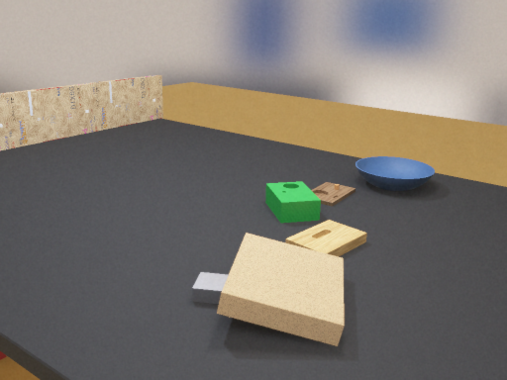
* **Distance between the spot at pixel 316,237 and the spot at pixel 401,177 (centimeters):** 43.2cm
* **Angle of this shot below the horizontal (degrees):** 19 degrees
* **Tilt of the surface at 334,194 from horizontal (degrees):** 2 degrees
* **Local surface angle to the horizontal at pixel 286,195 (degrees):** 0 degrees
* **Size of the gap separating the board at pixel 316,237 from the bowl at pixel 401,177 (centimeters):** 22.9cm
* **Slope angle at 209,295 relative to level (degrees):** 89 degrees
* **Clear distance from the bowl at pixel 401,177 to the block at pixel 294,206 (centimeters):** 15.8cm
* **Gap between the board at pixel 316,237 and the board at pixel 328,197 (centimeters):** 11.6cm
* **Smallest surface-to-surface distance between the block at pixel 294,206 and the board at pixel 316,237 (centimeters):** 4.1cm
